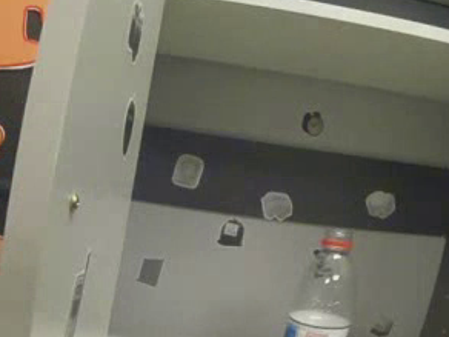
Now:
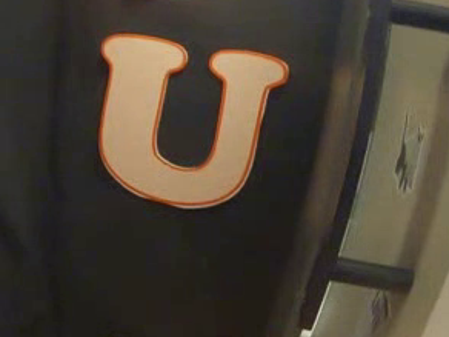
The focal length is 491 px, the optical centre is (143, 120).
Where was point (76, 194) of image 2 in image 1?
out of view
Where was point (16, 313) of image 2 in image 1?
out of view
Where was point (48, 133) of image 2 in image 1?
out of view
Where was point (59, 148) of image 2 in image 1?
out of view
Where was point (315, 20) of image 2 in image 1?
hidden
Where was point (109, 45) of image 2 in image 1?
out of view
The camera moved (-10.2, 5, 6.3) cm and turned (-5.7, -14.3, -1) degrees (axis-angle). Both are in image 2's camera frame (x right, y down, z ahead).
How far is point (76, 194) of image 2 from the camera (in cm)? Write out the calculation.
In image 1: out of view, so can't triangulate
Estimated depth ≈ 84.6 cm
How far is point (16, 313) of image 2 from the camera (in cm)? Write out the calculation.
In image 1: out of view, so can't triangulate
Estimated depth ≈ 84.3 cm
